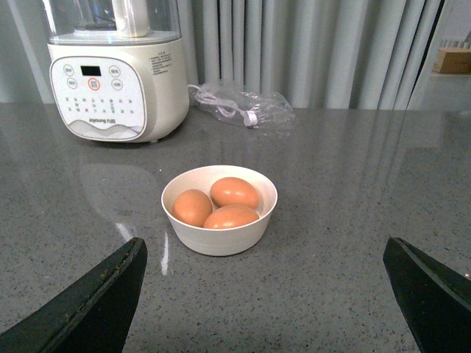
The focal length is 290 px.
the white bowl near (x=208, y=242), width 10.9 cm
Where along the depth axis is the white bowl near (x=208, y=242), counting from the camera? 26.7 cm
